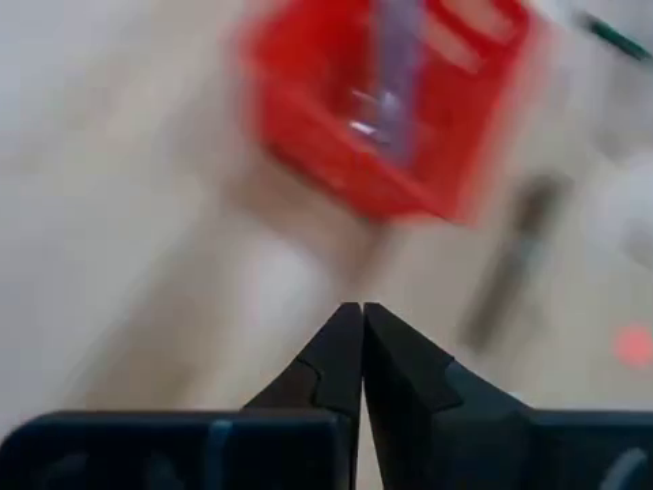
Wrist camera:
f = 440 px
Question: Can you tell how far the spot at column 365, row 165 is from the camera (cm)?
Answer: 18.8 centimeters

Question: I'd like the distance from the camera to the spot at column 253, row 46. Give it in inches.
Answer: 6.9 inches

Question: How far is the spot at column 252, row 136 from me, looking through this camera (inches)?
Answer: 8.6 inches

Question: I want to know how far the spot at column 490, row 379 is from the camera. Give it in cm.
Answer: 23.3 centimeters

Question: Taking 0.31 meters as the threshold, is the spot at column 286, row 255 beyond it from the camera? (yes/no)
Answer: No

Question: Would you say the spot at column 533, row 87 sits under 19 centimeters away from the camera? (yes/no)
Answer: No

